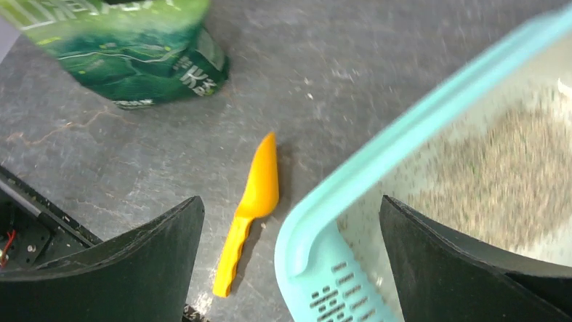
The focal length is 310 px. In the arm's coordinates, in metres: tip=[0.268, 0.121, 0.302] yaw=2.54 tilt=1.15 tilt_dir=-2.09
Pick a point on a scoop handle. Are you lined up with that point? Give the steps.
Scoop handle: pixel (241, 222)
Going straight down, the gripper lands at: (325, 227)
Error right in the image ≈ -0.118 m
Error up in the image ≈ 0.015 m
Image right, in the arm's axes = (cos(yaw), sin(yaw)) = (cos(2.54), sin(2.54)) = (-0.824, 0.566)
Image up, in the arm's axes = (-sin(yaw), cos(yaw)) = (-0.566, -0.824)
Move = error right * image right + error up * image up = -0.118 * (-0.824, 0.566) + 0.015 * (-0.566, -0.824) = (0.089, -0.079) m
New position = tip + move = (0.268, 0.121) + (0.089, -0.079) = (0.357, 0.042) m
Distance to move = sqrt(0.089^2 + (-0.079)^2) = 0.119 m
Lined up (within 0.02 m)? 0.119 >= 0.02, so no
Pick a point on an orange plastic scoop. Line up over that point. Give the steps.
Orange plastic scoop: pixel (261, 195)
Going straight down, the gripper lands at: (325, 227)
Error right in the image ≈ -0.086 m
Error up in the image ≈ 0.046 m
Image right, in the arm's axes = (cos(yaw), sin(yaw)) = (cos(2.54), sin(2.54)) = (-0.824, 0.566)
Image up, in the arm's axes = (-sin(yaw), cos(yaw)) = (-0.566, -0.824)
Move = error right * image right + error up * image up = -0.086 * (-0.824, 0.566) + 0.046 * (-0.566, -0.824) = (0.045, -0.087) m
New position = tip + move = (0.268, 0.121) + (0.045, -0.087) = (0.313, 0.034) m
Distance to move = sqrt(0.045^2 + (-0.087)^2) = 0.098 m
Lined up to begin with (within 0.02 m)? 0.098 >= 0.02, so no
